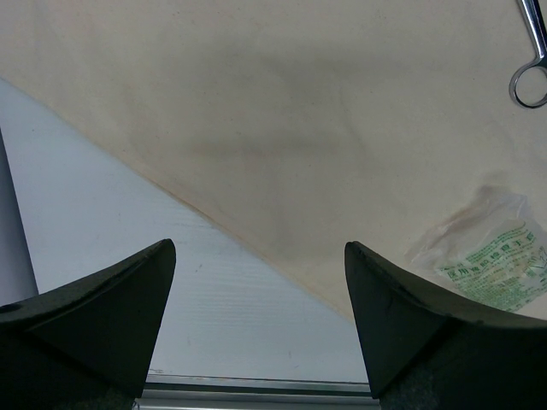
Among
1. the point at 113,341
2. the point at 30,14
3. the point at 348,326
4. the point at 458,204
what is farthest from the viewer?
the point at 348,326

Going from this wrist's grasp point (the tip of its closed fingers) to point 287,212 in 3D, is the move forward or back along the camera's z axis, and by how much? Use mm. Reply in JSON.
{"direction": "forward", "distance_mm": 110}

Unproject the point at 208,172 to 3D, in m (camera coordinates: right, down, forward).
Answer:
(-0.046, -0.026, 0.246)

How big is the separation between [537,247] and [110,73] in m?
0.320

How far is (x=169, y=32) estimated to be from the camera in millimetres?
211

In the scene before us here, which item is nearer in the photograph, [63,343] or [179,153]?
[63,343]

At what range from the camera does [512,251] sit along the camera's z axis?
9.61 inches

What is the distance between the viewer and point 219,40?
0.213 m

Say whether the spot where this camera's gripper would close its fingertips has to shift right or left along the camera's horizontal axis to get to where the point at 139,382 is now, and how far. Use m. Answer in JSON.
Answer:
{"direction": "left", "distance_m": 0.039}

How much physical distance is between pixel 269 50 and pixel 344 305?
0.213 meters

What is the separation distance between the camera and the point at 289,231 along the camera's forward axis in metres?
0.266

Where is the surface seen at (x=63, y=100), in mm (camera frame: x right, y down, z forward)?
(-140, -73, 225)

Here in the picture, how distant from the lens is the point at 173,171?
9.69 inches

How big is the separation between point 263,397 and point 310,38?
32.9cm

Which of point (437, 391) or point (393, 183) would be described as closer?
point (437, 391)

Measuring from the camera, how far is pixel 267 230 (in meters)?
0.265

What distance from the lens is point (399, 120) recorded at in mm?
235

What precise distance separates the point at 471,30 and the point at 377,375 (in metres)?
0.222

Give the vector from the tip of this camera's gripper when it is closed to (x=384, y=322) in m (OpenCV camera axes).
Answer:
(0.038, 0.016, -0.051)

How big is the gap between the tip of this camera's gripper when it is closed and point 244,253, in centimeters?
12.9

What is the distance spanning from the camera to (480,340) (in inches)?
2.07

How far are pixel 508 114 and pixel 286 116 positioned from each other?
15.7 centimetres

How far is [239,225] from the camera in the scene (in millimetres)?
263

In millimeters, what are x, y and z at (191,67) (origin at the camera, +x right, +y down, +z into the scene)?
(-52, -92, 219)

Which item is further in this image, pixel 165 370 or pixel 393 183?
pixel 165 370

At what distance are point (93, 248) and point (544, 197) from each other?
0.359 metres

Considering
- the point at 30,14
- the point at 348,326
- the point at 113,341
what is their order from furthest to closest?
the point at 348,326, the point at 30,14, the point at 113,341
